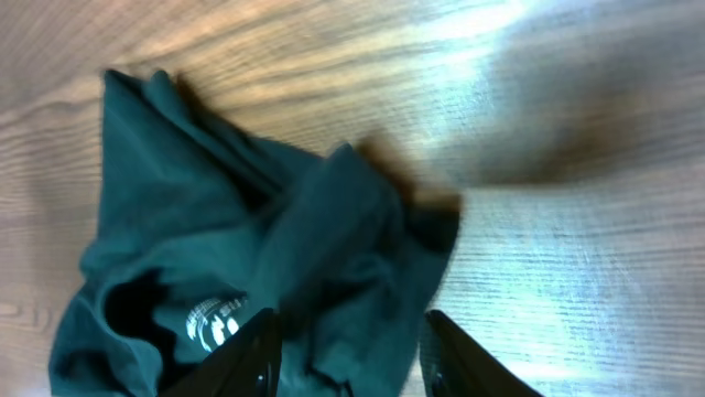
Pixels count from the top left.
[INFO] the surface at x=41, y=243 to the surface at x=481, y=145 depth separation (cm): 17
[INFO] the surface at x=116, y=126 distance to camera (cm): 17
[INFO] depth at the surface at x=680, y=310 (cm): 11
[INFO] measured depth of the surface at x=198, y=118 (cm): 17
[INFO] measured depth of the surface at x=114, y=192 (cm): 17
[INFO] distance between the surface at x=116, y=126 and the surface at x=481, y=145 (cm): 16
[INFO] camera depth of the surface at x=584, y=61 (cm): 10
